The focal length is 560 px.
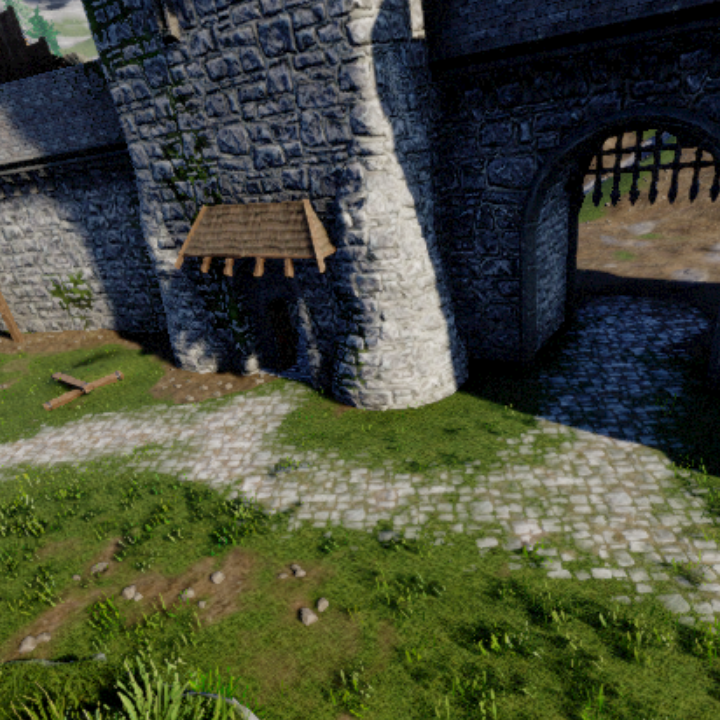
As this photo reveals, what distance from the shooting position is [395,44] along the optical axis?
14.2 meters

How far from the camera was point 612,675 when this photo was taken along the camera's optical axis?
7.93 meters

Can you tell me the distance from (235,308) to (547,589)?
44.7 feet

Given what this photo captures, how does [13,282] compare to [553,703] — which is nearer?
[553,703]

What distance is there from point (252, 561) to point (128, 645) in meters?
2.77

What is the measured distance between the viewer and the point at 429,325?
52.1ft

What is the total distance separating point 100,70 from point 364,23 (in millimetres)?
11839

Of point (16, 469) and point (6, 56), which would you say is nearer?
point (16, 469)

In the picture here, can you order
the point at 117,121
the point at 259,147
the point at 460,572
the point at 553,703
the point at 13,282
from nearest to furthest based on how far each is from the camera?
the point at 553,703 < the point at 460,572 < the point at 259,147 < the point at 117,121 < the point at 13,282

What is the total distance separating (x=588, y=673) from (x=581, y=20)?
1321cm

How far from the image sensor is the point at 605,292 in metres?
22.8

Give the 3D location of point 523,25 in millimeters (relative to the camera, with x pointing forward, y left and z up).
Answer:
(13983, -3722, 7530)

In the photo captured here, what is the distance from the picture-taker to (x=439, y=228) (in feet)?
55.9

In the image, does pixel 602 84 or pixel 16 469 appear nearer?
pixel 602 84

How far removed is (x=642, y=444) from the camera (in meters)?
13.1

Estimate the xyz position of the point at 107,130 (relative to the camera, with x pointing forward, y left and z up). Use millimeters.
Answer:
(21333, 9243, 8210)

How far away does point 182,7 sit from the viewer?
1570cm

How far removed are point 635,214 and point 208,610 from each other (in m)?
30.9

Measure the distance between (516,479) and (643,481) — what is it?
2.60 meters

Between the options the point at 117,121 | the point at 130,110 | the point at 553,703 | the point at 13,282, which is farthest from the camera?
the point at 13,282

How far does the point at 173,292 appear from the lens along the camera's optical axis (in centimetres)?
2062

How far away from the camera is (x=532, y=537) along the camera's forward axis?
1080 cm

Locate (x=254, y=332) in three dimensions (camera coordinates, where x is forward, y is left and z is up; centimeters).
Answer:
(2010, 379, 84)
